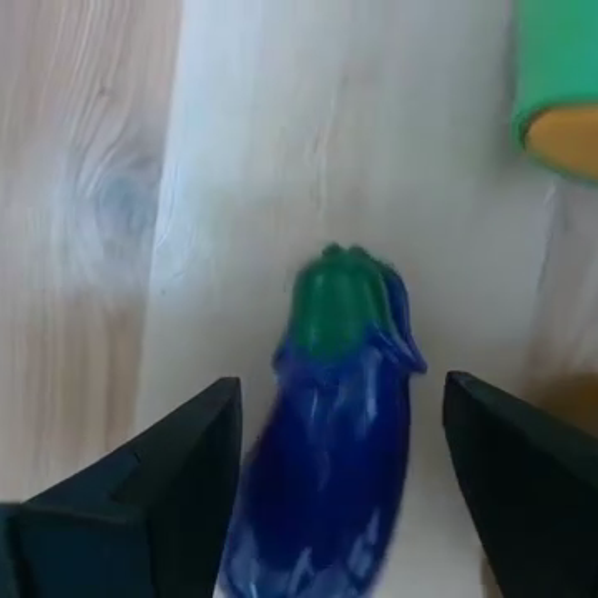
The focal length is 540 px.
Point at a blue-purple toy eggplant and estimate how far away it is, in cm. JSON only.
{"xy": [321, 490], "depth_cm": 9.9}
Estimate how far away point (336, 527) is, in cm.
10.0
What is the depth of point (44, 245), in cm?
11.6
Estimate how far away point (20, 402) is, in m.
0.120
